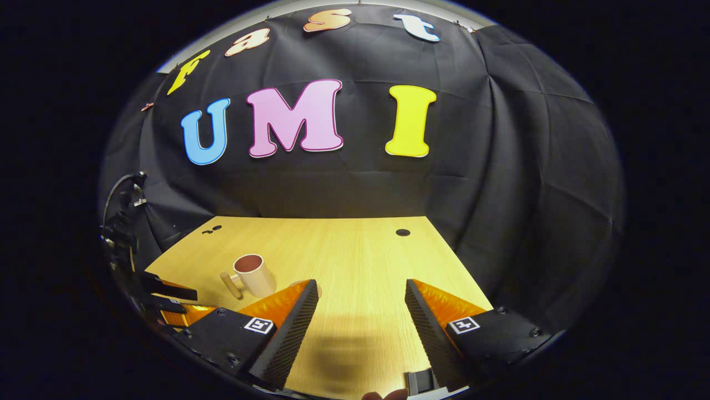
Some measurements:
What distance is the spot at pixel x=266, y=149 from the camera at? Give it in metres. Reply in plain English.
The spot at pixel x=266, y=149 sits 0.584 m from the camera.
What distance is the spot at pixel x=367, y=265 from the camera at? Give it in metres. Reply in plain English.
The spot at pixel x=367, y=265 sits 0.437 m from the camera.
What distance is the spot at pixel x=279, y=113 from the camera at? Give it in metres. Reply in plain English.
The spot at pixel x=279, y=113 sits 0.516 m from the camera.
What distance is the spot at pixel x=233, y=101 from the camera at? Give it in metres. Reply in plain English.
The spot at pixel x=233, y=101 sits 0.463 m from the camera.
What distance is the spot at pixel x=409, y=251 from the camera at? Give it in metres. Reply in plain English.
The spot at pixel x=409, y=251 sits 0.476 m from the camera.
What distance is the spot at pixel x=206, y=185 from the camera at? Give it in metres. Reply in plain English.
The spot at pixel x=206, y=185 sits 0.647 m from the camera.
